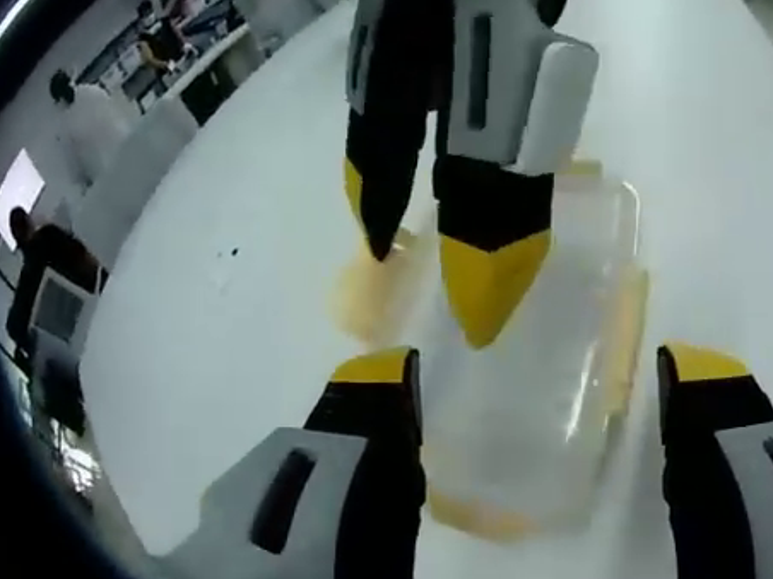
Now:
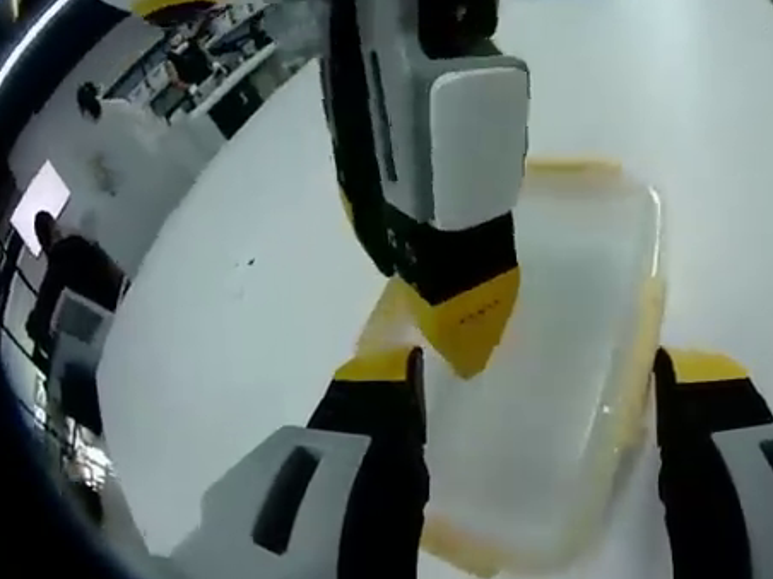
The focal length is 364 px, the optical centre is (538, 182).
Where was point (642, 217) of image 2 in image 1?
[621, 211]
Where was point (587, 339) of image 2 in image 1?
[573, 321]
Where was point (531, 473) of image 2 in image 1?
[527, 447]
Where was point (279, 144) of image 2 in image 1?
[258, 130]
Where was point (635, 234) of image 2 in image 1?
[615, 226]
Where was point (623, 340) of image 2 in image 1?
[606, 323]
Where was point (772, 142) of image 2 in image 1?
[742, 144]
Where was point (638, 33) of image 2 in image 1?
[618, 32]
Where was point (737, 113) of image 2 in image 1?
[711, 115]
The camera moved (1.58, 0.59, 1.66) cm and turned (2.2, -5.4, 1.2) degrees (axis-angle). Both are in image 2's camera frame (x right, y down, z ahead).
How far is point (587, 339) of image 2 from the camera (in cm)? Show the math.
Same point in image 1: (573, 321)
Lens distortion: too large to triangulate
Depth ≈ 18.7 cm
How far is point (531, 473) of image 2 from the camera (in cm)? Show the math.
Same point in image 1: (527, 447)
Lens distortion: too large to triangulate
Depth ≈ 13.9 cm
